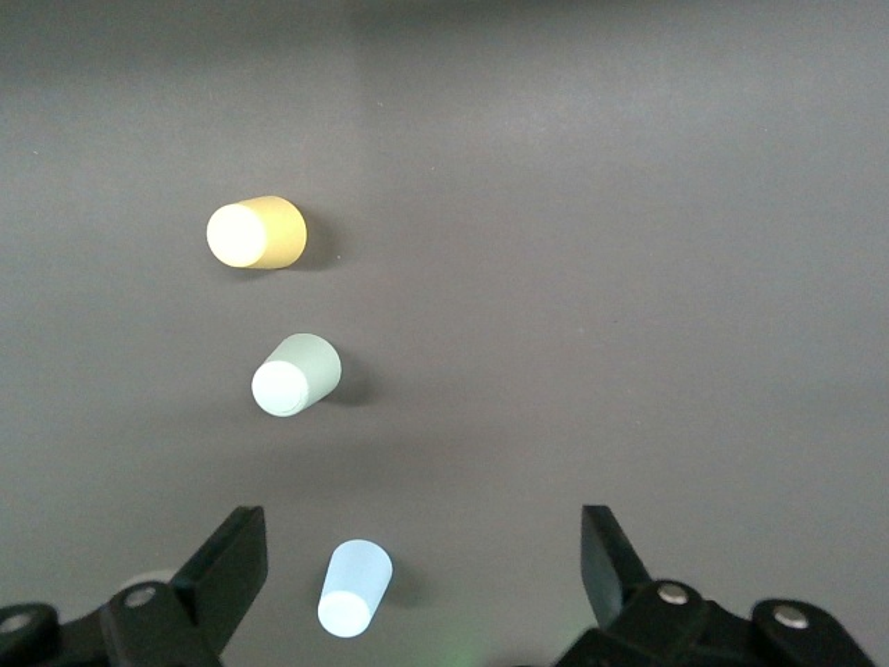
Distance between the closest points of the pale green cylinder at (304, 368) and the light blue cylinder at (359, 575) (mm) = 197 mm
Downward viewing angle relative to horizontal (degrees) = 77°
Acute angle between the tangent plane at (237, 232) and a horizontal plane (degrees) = 1°
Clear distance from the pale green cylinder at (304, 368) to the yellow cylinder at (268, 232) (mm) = 75 mm
